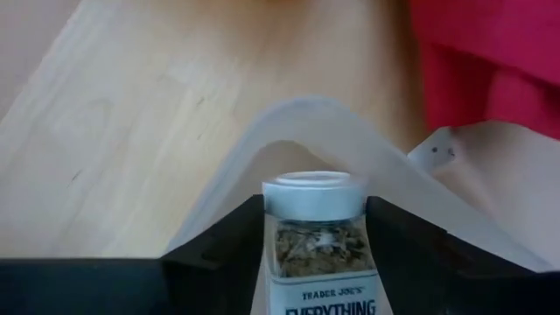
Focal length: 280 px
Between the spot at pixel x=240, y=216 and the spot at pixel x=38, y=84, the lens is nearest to the spot at pixel x=240, y=216.
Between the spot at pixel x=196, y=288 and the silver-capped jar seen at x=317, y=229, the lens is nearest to the spot at pixel x=196, y=288.
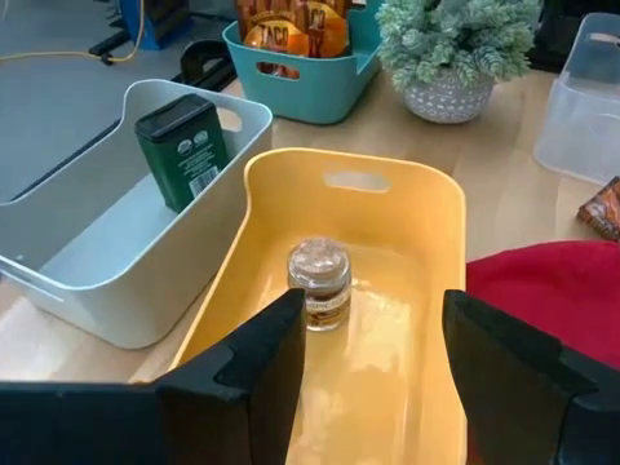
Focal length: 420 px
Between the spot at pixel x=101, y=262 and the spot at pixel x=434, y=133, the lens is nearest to the spot at pixel x=101, y=262.
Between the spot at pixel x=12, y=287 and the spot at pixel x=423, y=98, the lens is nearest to the spot at pixel x=12, y=287.
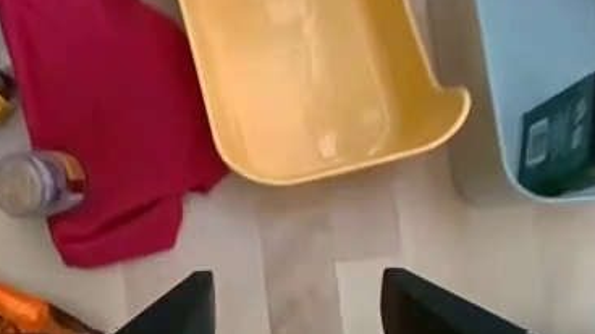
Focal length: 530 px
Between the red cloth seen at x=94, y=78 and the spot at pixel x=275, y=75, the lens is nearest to the red cloth seen at x=94, y=78.
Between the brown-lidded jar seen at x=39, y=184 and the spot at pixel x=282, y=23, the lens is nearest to the brown-lidded jar seen at x=39, y=184.
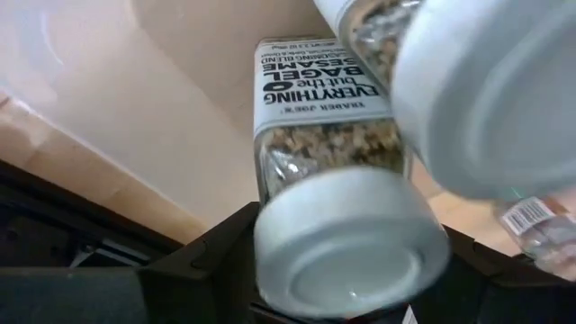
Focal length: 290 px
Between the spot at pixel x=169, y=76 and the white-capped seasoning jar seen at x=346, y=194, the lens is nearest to the white-capped seasoning jar seen at x=346, y=194.
